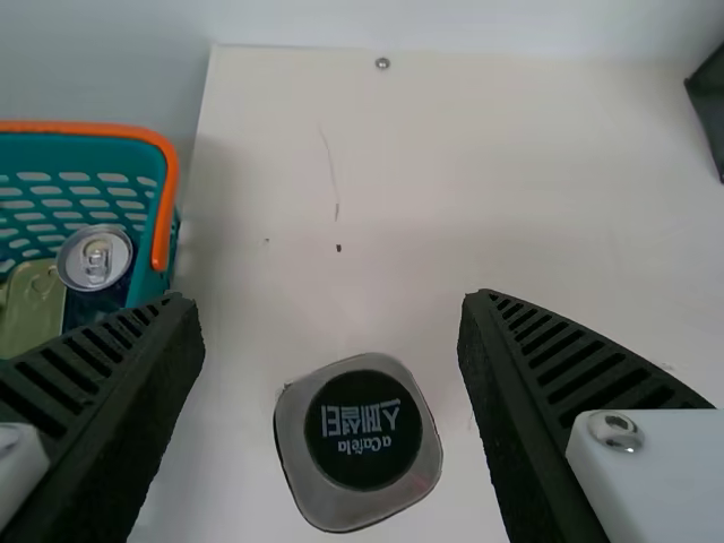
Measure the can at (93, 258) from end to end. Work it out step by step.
Physical size ≈ 5.4 cm
Opposite edges: (58, 270), (131, 246)
Size in pixels = √((131 − 58)² + (270 − 246)²) = 77 px
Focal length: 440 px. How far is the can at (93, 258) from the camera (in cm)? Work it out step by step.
Distance from the camera = focal length × physical size ÷ size in pixels = 440 × 5.4 ÷ 77 = 30.9 cm
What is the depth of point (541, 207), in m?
0.38
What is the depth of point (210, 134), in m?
0.40
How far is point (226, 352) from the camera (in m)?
0.32
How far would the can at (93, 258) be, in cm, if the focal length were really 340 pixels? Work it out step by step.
Distance from the camera = focal length × physical size ÷ size in pixels = 340 × 5.4 ÷ 77 = 23.8 cm
